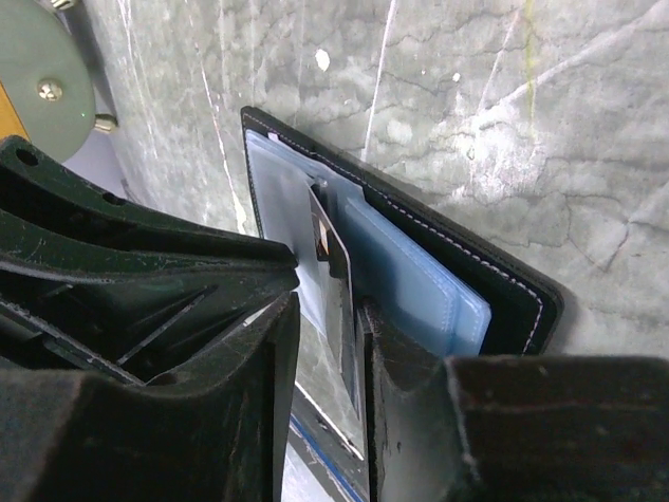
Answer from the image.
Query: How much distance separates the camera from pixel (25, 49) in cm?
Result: Pixel (25, 49) sits about 40.5 cm away.
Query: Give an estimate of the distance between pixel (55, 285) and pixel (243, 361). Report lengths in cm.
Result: About 10.3 cm.
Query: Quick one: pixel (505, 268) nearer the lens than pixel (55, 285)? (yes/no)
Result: Yes.
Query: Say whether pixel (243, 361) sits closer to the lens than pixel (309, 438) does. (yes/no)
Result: Yes.
